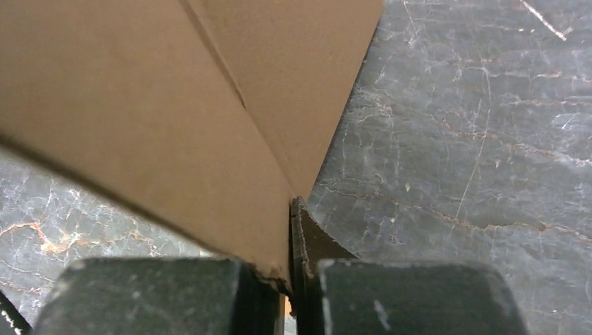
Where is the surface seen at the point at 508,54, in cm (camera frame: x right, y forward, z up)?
(15.4, 22.2, 8.2)

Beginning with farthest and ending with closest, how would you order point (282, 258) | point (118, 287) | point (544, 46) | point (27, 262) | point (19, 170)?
1. point (19, 170)
2. point (27, 262)
3. point (544, 46)
4. point (282, 258)
5. point (118, 287)

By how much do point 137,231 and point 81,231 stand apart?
52 millimetres

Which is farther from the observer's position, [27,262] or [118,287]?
[27,262]

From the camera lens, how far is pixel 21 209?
0.857 feet

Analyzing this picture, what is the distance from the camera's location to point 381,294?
32mm

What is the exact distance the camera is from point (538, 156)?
0.629ft

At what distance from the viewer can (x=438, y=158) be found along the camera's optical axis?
204 mm

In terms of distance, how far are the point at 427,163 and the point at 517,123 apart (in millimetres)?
64

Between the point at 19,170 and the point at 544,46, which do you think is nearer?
the point at 544,46

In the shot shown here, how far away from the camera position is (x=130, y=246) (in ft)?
0.741

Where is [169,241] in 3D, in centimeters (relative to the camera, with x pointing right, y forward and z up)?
(-9.2, 22.1, -5.4)

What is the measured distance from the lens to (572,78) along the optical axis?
0.675ft

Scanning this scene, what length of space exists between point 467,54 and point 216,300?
26.0 cm

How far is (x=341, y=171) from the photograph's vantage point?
214mm

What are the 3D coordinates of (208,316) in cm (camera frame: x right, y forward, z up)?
(-0.9, 3.0, -1.5)

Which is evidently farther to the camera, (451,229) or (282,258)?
(451,229)

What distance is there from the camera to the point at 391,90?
231 millimetres

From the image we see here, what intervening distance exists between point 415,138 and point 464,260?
0.084 metres

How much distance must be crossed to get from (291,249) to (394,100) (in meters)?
0.173

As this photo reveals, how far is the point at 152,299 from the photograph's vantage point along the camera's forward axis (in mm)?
31

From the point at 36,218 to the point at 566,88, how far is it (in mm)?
414

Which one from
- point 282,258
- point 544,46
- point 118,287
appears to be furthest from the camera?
point 544,46
